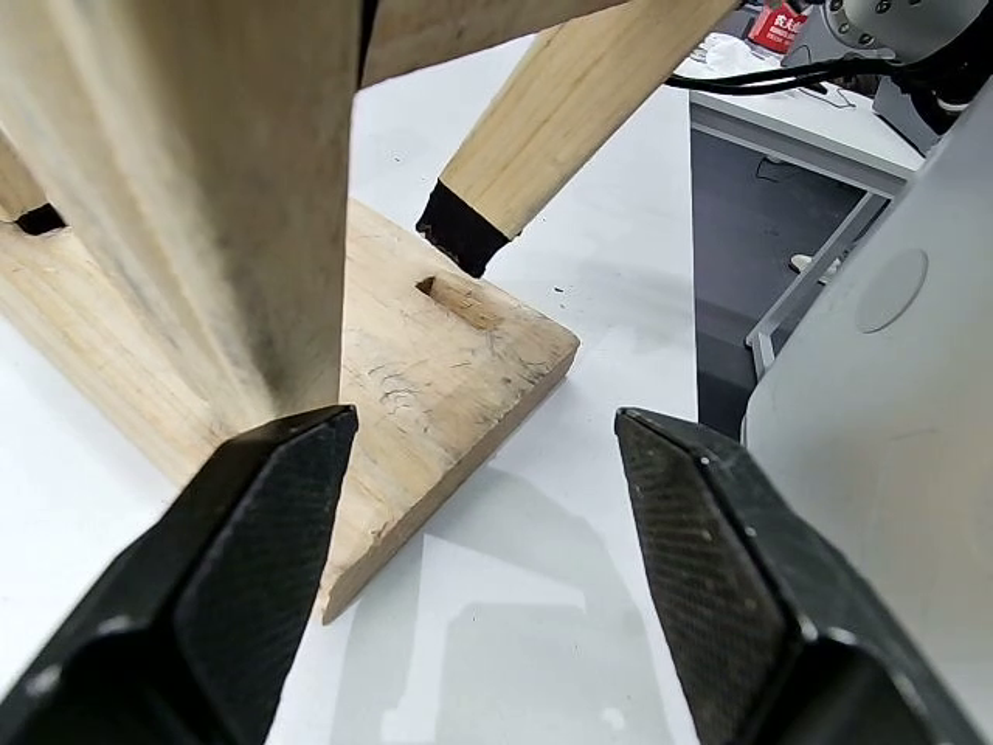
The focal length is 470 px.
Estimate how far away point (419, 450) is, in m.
0.144
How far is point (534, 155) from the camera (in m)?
0.157
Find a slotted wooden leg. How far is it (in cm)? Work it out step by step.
Position in the image: (591, 69)
Edges: (520, 62), (604, 141)
Size in pixels = √((604 - 520)² + (141 - 62)²) = 115 px
Physical size ≈ 3.4 cm
Distance from the camera = focal length × physical size / size in pixels = 470 × 3.4 / 115 = 13.9 cm
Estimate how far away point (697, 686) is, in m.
0.067
